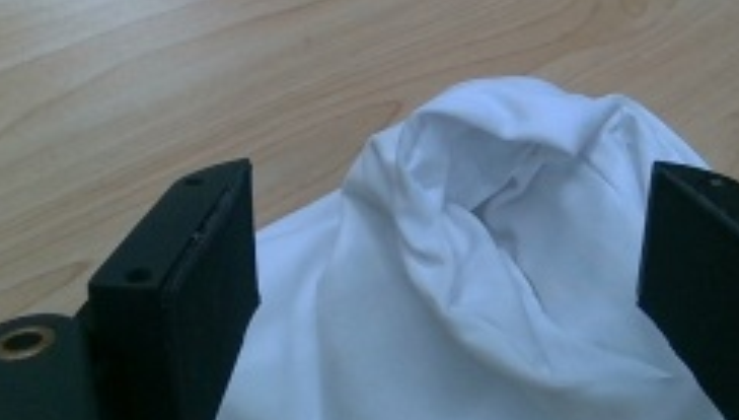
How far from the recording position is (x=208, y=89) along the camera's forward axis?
0.647 feet

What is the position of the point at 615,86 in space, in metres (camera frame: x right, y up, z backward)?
(0.083, 0.041, -0.217)

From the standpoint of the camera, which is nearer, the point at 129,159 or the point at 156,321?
the point at 156,321

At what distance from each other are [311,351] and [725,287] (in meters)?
0.098

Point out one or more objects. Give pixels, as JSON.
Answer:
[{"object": "cloth", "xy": [478, 305]}]

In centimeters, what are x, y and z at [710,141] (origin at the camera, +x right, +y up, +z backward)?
(11.1, 2.2, -20.9)

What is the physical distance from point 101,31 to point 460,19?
0.382ft

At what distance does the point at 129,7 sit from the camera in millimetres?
210

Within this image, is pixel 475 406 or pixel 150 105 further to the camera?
pixel 150 105

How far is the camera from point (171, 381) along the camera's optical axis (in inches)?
2.75

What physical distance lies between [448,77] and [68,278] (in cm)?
12.4

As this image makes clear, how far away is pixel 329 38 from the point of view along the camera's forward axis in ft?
0.699

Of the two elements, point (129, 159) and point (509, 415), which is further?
point (129, 159)

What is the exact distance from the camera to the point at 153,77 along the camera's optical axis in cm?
19.7

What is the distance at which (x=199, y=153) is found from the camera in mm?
186

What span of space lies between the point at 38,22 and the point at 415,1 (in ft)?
0.397

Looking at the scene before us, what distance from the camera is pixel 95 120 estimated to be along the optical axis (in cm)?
18.8

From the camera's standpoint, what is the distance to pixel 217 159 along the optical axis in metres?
0.186
